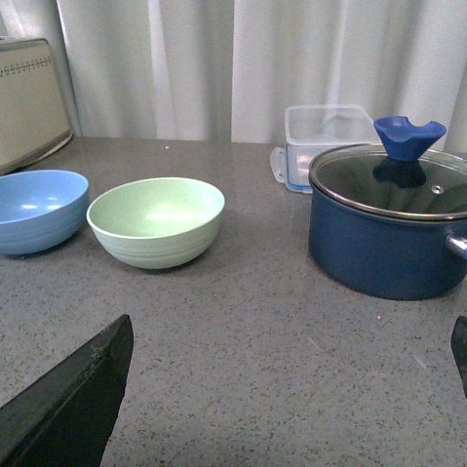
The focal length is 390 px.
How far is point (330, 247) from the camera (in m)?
0.36
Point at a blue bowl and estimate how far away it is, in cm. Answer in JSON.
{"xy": [17, 226], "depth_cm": 36.4}
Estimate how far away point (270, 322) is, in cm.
32.4
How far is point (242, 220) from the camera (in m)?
0.47
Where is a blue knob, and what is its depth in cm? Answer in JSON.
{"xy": [405, 140], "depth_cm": 32.7}
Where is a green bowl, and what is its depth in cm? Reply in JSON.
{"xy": [153, 223], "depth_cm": 44.1}
